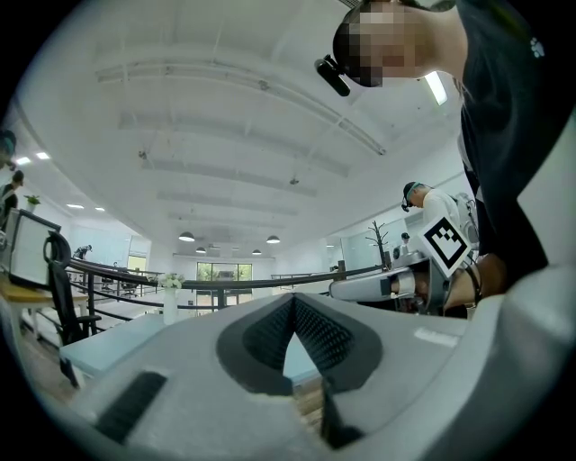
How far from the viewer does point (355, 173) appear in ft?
11.984

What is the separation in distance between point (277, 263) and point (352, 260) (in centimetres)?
340.7

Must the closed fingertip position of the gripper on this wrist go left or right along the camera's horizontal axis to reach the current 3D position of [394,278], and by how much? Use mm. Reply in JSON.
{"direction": "right", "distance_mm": 114}

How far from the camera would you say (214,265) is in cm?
615.4

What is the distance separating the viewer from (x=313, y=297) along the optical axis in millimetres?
99

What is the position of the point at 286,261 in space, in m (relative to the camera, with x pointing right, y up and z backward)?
(-0.272, -1.516, -6.095)

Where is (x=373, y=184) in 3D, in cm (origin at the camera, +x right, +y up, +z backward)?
(221.1, 120.9, -328.7)

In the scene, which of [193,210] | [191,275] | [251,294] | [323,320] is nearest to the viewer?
[323,320]

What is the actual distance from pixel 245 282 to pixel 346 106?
3063 millimetres

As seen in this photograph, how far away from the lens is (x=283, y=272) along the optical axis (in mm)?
6049

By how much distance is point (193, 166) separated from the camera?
10.135 ft

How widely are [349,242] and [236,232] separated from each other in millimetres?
5309

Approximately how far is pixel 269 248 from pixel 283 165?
5.383 meters

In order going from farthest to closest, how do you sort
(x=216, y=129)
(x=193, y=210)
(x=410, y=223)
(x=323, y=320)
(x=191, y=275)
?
(x=191, y=275), (x=193, y=210), (x=410, y=223), (x=216, y=129), (x=323, y=320)

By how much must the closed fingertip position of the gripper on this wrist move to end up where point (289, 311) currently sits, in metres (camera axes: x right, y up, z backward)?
(-0.011, -0.011, 0.014)

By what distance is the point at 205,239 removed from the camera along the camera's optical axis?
6.321m

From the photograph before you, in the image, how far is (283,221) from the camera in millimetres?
6607

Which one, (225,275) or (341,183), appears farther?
(225,275)

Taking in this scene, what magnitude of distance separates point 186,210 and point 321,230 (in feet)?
17.767

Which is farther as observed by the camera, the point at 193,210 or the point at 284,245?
the point at 284,245

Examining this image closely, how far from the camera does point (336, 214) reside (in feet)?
14.554

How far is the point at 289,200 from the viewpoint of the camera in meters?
5.227

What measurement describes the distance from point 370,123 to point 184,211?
667.3 centimetres

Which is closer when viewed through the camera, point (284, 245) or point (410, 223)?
point (410, 223)

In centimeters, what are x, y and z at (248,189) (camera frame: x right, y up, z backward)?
(-149.2, 133.1, -442.0)

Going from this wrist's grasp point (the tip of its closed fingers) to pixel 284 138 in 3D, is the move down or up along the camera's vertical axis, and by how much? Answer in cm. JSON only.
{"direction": "up", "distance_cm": 205.7}

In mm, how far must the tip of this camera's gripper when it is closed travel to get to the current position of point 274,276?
6554
